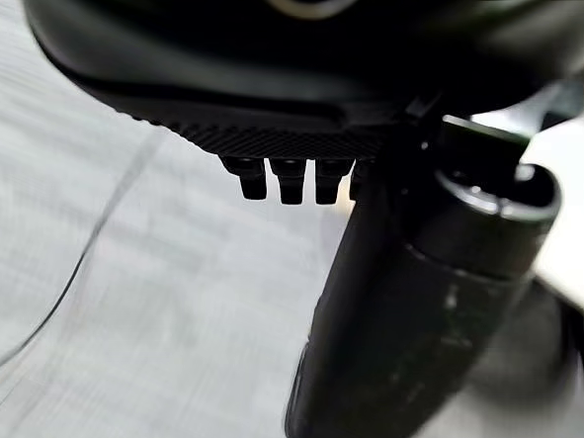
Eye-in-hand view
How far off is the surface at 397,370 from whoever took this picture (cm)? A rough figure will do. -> 7 centimeters
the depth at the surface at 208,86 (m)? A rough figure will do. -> 0.05 meters
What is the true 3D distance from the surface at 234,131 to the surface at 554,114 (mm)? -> 128 millimeters
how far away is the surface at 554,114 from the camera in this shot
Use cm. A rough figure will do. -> 12 centimeters
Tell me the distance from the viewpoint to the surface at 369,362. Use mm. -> 68 millimeters
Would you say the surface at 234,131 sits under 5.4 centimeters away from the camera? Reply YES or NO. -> NO
